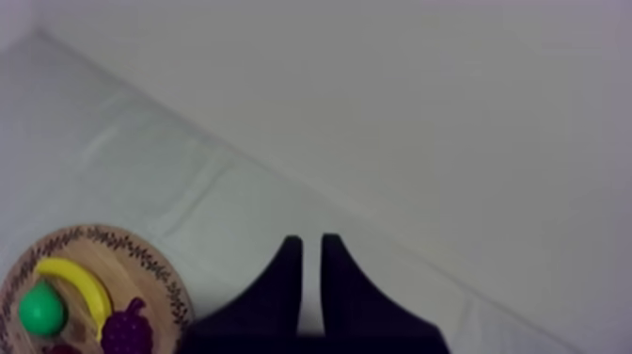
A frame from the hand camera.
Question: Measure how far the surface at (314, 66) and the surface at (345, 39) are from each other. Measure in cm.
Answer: approximately 6 cm

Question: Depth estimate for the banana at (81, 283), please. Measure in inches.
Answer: approximately 15 in

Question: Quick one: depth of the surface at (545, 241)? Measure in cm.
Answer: approximately 46 cm

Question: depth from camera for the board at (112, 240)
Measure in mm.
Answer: approximately 450 mm

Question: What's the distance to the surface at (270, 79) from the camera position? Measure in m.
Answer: approximately 0.49 m

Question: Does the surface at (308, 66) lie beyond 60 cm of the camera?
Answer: no

